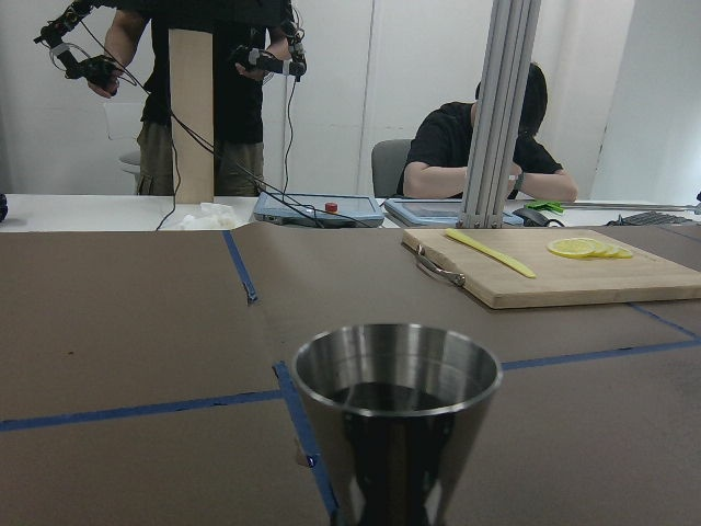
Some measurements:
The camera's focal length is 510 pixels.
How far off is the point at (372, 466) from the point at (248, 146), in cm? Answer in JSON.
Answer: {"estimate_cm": 156.2}
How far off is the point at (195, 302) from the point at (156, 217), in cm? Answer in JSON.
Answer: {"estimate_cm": 71.5}
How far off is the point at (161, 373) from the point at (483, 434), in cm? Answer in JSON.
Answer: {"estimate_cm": 22.2}
